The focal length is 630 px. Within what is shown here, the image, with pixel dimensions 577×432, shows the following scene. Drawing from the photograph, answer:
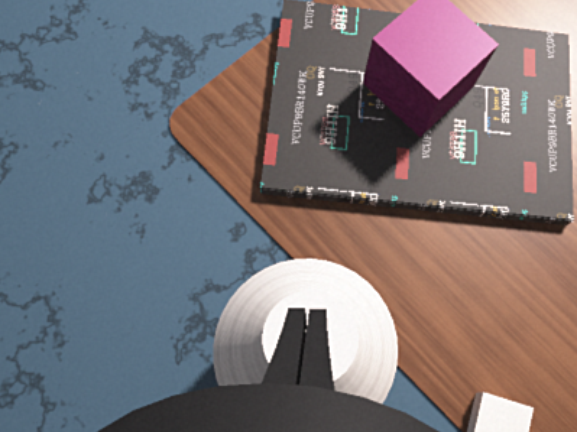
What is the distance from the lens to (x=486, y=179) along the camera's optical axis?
0.350 metres

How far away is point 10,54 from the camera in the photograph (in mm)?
382

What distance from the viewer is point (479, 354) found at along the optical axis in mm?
331

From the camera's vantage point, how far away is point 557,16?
1.284 ft

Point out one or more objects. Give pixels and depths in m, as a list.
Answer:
- book (385, 159): 0.353 m
- bottle (292, 276): 0.234 m

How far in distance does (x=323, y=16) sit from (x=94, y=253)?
19.0 cm

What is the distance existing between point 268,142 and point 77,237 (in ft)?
0.377

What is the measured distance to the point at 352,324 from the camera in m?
0.198

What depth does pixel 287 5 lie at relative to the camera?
14.99 inches

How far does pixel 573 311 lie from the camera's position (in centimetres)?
33.8

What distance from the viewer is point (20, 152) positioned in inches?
14.37

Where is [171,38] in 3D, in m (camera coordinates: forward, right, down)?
(0.386, -0.069, -0.106)

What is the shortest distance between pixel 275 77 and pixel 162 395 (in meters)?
0.185

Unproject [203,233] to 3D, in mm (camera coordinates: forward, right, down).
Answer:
(352, -46, 10)

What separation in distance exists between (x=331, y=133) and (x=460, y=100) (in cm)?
8.0
